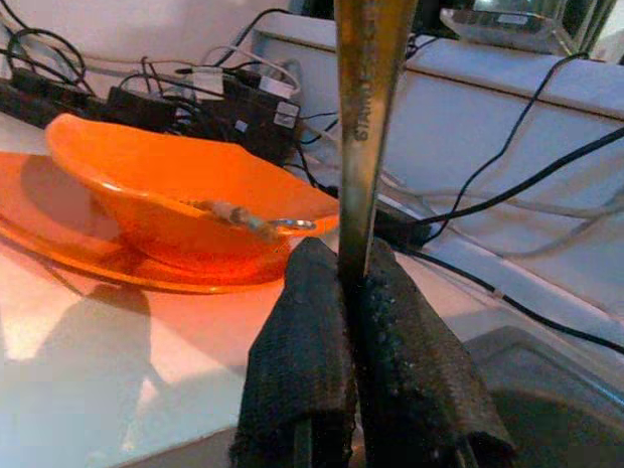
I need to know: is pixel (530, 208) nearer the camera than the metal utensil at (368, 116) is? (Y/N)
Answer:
N
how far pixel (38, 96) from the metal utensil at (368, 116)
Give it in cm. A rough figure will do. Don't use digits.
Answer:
fifty-two centimetres
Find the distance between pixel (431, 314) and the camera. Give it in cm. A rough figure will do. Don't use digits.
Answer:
seven centimetres
